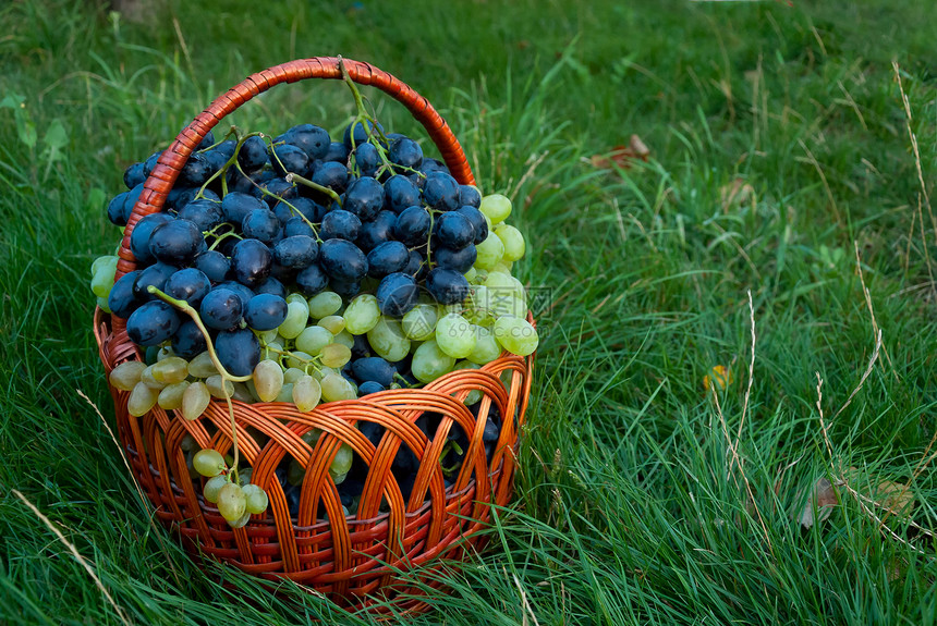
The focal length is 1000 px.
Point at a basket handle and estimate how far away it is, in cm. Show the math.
Position in the image: (265, 83)
Edge pixels: (144, 184), (422, 96)
Apparent size = sqrt((422 - 144)^2 + (184 - 96)^2) = 292 px
True size ≈ 18.6 cm
Depth = focal length * true size / apparent size = 1000 * 18.6 / 292 = 63.7 cm
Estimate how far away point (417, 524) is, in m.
0.648
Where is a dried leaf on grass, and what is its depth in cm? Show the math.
Position in the image: (621, 156)
Edge pixels: (593, 166), (647, 147)
Apparent size = sqrt((647 - 593)^2 + (166 - 147)^2) = 57 px
True size ≈ 6.9 cm
Depth = focal length * true size / apparent size = 1000 * 6.9 / 57 = 121.1 cm
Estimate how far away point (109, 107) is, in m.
1.176
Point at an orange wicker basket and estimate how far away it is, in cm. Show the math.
Position in the image: (368, 528)
Edge pixels: (220, 97), (386, 606)
Apparent size = sqrt((386 - 220)^2 + (606 - 97)^2) = 535 px
True size ≈ 34.0 cm
Depth = focal length * true size / apparent size = 1000 * 34.0 / 535 = 63.6 cm
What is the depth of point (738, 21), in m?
1.495
